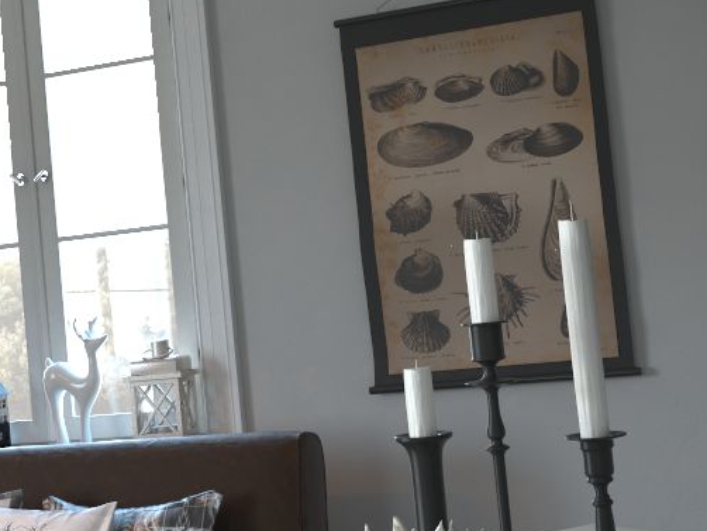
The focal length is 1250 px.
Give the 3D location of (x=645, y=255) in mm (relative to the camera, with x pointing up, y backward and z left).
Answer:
(28, -3555, -820)

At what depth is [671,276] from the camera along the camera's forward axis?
354 cm

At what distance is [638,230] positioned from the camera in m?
3.56

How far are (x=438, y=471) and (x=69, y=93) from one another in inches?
124

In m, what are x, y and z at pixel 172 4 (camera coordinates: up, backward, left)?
(0.84, -3.98, 0.58)

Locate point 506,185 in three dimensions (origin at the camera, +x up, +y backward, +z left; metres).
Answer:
(0.23, -3.63, -0.44)

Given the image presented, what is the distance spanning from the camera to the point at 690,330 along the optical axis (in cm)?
352

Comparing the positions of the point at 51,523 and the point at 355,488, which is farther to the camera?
the point at 355,488

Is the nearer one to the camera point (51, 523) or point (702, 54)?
point (51, 523)

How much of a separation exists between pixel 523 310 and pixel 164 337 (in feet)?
3.89

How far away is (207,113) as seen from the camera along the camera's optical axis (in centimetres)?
392

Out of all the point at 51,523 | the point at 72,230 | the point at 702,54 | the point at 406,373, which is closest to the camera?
the point at 406,373

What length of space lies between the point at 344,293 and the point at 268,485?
79cm

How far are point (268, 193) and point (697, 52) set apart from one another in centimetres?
133

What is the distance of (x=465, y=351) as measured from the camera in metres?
3.67

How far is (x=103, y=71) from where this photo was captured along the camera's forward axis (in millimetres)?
4117

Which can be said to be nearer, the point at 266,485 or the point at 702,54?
the point at 266,485

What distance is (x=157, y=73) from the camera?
4.05 meters

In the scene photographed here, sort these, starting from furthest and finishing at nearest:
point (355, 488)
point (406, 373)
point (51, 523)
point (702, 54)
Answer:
point (355, 488), point (702, 54), point (51, 523), point (406, 373)

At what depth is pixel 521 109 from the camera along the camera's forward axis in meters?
3.62

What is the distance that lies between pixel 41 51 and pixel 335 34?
1063 mm

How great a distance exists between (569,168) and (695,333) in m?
0.57

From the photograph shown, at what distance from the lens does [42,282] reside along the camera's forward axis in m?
4.16
